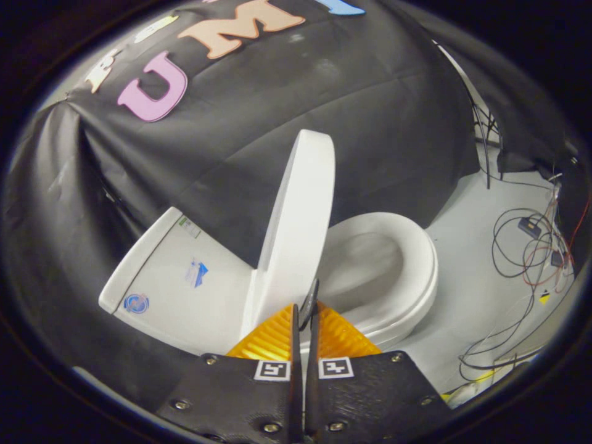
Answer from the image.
Measured from the camera, is the white seat at pixel (x=421, y=271) farther than the black cloth wall at pixel (x=372, y=123)? Nope.
Distance of the tank at pixel (x=175, y=283) from the lens? 35.3 cm.
Quick one: depth of point (x=454, y=245)? 57.0 cm.
How far off is point (x=221, y=221) from whoever took this picture? 78.4 cm.
I'd like to know the distance between the tank at pixel (x=175, y=283) and the black cloth wall at pixel (x=372, y=123). 74.4 cm.
depth from camera for point (x=340, y=193) 69.6 cm.
